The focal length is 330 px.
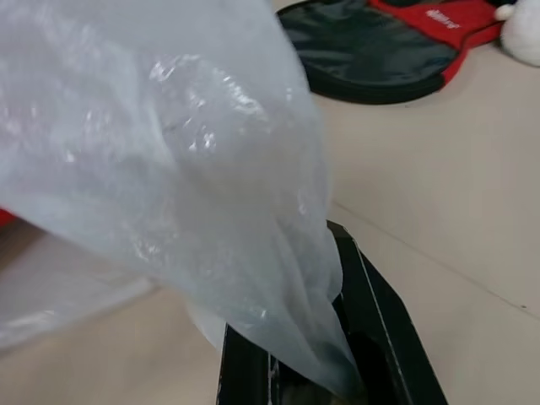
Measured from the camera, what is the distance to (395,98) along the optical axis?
27.4 cm

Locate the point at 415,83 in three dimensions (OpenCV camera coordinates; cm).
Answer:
(12.6, -9.9, 27.8)

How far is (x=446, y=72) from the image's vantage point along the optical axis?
29.3cm

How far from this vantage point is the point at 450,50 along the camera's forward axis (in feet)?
1.024

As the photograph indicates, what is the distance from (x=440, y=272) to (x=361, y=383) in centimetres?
14.5

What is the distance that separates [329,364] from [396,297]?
19 mm

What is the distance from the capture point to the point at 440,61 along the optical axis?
0.300 m

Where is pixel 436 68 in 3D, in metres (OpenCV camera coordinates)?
(0.153, -0.119, 0.293)

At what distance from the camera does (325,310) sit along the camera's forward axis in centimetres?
6.3

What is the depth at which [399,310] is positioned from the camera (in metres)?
0.063

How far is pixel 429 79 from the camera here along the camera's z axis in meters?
0.283

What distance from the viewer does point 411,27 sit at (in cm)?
33.0

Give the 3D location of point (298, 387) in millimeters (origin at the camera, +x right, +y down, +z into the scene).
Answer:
(6, 33, 58)

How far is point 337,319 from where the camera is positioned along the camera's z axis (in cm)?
6.2
